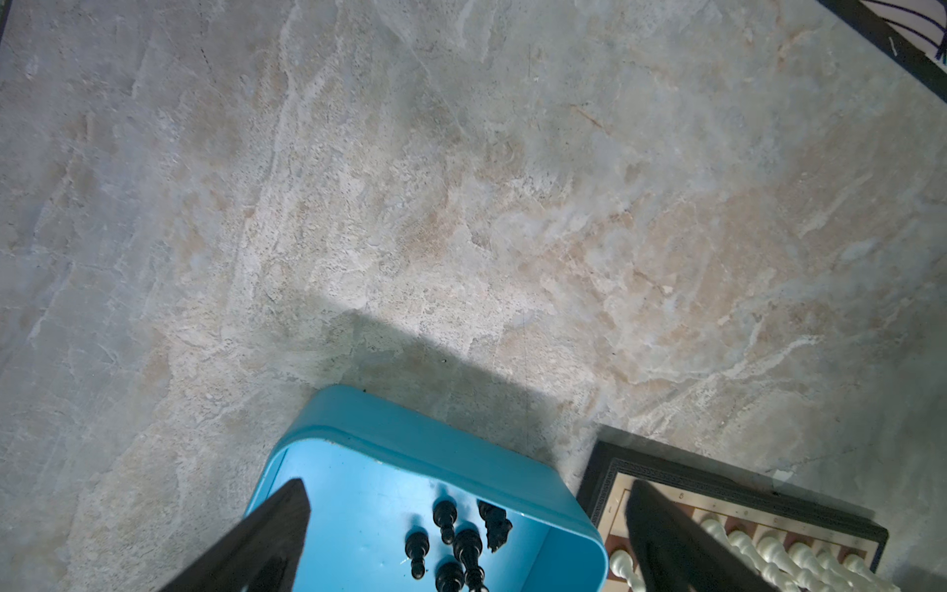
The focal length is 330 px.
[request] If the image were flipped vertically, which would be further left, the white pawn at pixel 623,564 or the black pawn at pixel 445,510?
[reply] The black pawn.
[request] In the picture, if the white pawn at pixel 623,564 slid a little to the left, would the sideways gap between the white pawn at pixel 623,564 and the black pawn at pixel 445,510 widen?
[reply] No.
